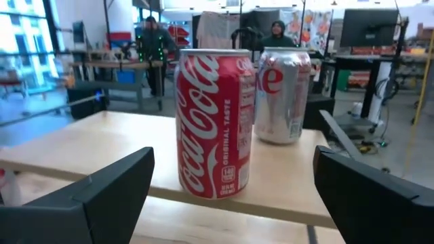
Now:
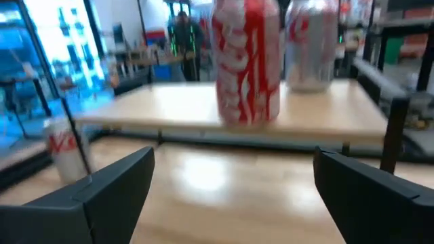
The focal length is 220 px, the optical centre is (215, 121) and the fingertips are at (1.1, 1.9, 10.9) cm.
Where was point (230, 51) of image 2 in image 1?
[198, 117]
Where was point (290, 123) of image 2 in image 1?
[259, 196]
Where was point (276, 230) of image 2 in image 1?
out of view
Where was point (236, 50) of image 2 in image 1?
[205, 117]
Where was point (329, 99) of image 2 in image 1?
[299, 154]
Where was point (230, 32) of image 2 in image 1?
[199, 95]
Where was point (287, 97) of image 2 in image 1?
[255, 147]
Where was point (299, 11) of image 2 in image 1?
[273, 63]
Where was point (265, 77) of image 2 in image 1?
[236, 149]
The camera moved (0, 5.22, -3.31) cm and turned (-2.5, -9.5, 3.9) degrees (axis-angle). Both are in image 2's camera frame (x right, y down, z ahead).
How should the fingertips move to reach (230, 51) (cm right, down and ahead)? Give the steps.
Match in image 1: (198, 117)
Lens distortion: small
Corrected for the turn = (198, 117) rotated by (2.5, 9.5, -3.9) degrees = (234, 107)
Disparity in y = 107 - 51 = 56 px
Pixels from centre = 107 - 121 = -14 px
Depth = (focal length · move down - pixels from centre · move ahead) / disparity = (220 · 5.22 - (-14) · (-3.31)) / 56 = (1148.4 - 46.34) / 56 = 1102.06 / 56 = 19.7 cm
Right of the camera = (x - centre x) · depth / focal length = (230 - 215) · 19.7 / 220 = 1.3 cm
Down from the camera = (y - centre y) · depth / focal length = (51 - 121) · 19.7 / 220 = -6.3 cm
From the fingertips = (right, down, depth) - fingertips = (1.3, -6.3, 19.7) - (1.1, 1.9, 10.9) = (0.2, -8.2, 8.8) cm
Is that point where the fingertips would close? no
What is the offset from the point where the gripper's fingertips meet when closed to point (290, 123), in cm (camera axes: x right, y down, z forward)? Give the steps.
Match in image 1: (259, 196)
Lens distortion: small
Corrected for the turn = (259, 196) rotated by (2.5, 9.5, -3.9) degrees = (303, 184)
Disparity in y = 184 - 123 = 61 px
Pixels from centre = 184 - 121 = 63 px
Depth = (focal length · move down - pixels from centre · move ahead) / disparity = (220 · 5.22 - 63 · (-3.31)) / 61 = (1148.4 - (-208.53)) / 61 = 1356.93 / 61 = 22.2 cm
Right of the camera = (x - centre x) · depth / focal length = (290 - 215) · 22.2 / 220 = 7.6 cm
Down from the camera = (y - centre y) · depth / focal length = (123 - 121) · 22.2 / 220 = 0.2 cm
From the fingertips = (right, down, depth) - fingertips = (7.6, 0.2, 22.2) - (1.1, 1.9, 10.9) = (6.5, -1.7, 11.3) cm
Is that point where the fingertips would close? no
